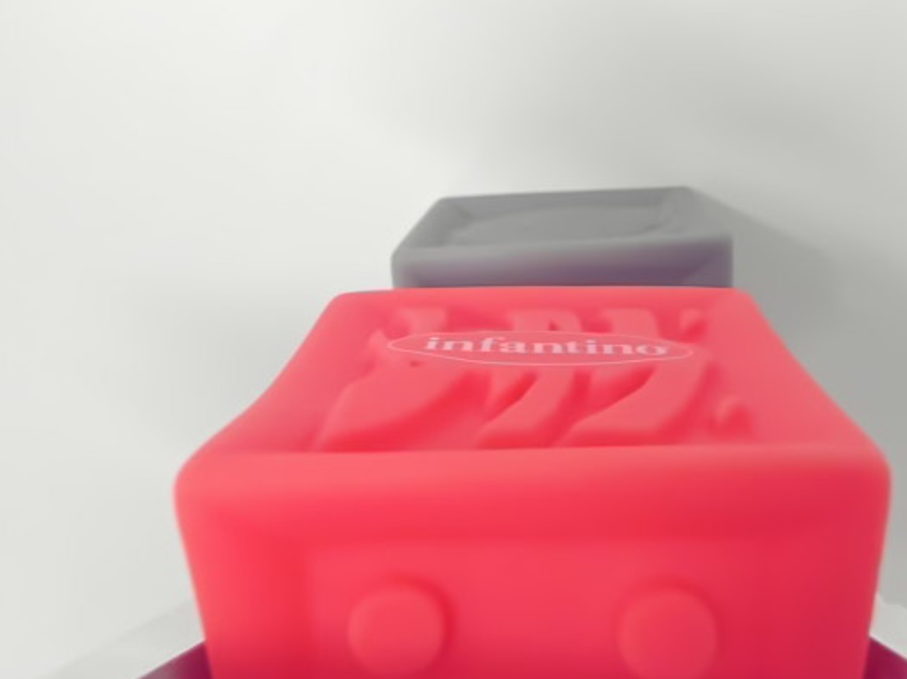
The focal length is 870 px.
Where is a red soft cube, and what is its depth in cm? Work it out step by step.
Location: (535, 540)
Endpoints: (176, 507), (887, 507)
Apparent size = 887 - 176 = 711 px
Physical size ≈ 5.7 cm
Distance = focal length · physical size / apparent size = 870 · 5.7 / 711 = 7.0 cm
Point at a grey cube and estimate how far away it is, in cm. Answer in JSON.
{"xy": [566, 238], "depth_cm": 13.9}
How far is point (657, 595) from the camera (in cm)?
7.2
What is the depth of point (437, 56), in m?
0.175
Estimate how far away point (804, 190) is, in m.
0.183
